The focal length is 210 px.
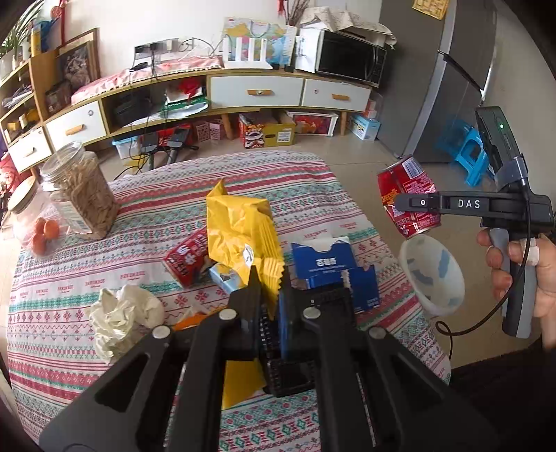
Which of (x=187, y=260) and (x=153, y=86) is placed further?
(x=153, y=86)

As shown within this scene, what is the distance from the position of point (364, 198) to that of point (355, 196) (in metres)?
0.049

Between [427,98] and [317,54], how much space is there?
2.277 feet

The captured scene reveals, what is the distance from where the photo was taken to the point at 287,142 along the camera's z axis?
111.9cm

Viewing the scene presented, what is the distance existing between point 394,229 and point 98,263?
97.1 centimetres

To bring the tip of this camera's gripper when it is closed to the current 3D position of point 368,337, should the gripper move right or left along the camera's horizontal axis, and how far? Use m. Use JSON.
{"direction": "right", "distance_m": 0.037}

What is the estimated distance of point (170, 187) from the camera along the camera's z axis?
1.210 ft

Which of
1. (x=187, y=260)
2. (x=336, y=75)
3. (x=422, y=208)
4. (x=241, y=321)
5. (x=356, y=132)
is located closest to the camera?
(x=241, y=321)

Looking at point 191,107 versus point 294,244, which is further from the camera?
point 191,107

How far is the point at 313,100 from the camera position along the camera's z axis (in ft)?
3.412

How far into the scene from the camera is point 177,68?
2.407 ft

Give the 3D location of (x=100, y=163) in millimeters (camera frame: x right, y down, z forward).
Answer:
(-980, -321, 926)

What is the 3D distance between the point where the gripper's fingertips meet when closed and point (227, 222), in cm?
4.6

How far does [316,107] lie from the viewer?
3.581 ft

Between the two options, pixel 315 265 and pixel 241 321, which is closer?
pixel 241 321

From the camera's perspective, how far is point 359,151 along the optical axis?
3.983 ft

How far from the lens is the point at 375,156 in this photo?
120.0cm

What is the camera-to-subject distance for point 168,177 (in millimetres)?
387

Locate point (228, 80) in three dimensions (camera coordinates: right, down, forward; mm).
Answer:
(-186, -641, 831)

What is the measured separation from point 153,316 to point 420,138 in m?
1.468

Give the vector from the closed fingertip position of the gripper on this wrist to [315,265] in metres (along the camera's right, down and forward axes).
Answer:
(0.062, 0.026, 0.141)

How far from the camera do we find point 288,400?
172 millimetres

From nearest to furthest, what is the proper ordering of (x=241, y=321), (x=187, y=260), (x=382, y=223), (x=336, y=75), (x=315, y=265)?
(x=241, y=321) → (x=187, y=260) → (x=315, y=265) → (x=382, y=223) → (x=336, y=75)

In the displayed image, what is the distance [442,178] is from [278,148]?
1218mm

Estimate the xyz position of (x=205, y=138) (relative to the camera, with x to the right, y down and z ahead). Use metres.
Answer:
(-0.355, -0.449, 1.097)

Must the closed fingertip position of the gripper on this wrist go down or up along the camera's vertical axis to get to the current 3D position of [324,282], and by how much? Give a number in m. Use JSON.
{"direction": "down", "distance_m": 0.044}

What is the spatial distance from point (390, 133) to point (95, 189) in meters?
1.563
